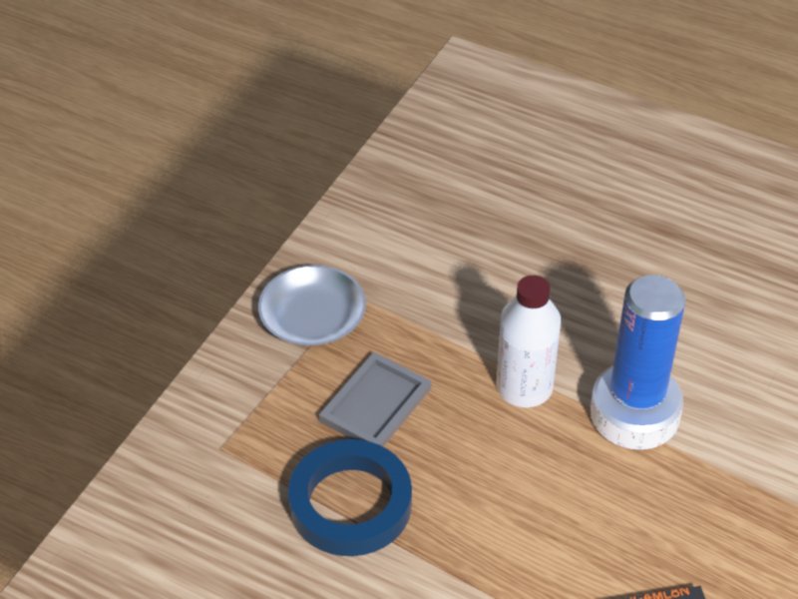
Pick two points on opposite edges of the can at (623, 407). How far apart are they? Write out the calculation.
Real size ≈ 8.2 cm
Edges: (591, 402), (679, 417)
Size in the image = √((679 - 591)² + (417 - 402)²) = 89 px
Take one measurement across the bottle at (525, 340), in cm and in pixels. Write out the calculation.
Real size ≈ 5.3 cm
Edges: (500, 338), (557, 343)
Size in the image = √((557 - 500)² + (343 - 338)²) = 57 px
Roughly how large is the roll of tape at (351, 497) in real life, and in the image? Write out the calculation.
Real size ≈ 10.9 cm
Edges: (289, 497), (411, 497)
Size in the image = 411 - 289 = 122 px
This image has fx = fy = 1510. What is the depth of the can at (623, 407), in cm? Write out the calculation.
Distance = focal length · real size / size in the image = 1510 · 8.2 / 89 = 139.1 cm
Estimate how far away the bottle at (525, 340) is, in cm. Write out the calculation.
Distance = focal length · real size / size in the image = 1510 · 5.3 / 57 = 140.4 cm
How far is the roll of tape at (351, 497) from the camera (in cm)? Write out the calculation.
Distance = focal length · real size / size in the image = 1510 · 10.9 / 122 = 134.9 cm
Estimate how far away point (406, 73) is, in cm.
315.3
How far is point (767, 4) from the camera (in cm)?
330.6
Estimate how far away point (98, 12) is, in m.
3.296
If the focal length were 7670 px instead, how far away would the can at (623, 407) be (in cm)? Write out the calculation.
Distance = focal length · real size / size in the image = 7670 · 8.2 / 89 = 706.7 cm
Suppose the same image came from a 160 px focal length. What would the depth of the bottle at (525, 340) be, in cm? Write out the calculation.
Distance = focal length · real size / size in the image = 160 · 5.3 / 57 = 14.9 cm
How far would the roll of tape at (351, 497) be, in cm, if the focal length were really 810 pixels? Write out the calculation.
Distance = focal length · real size / size in the image = 810 · 10.9 / 122 = 72.4 cm
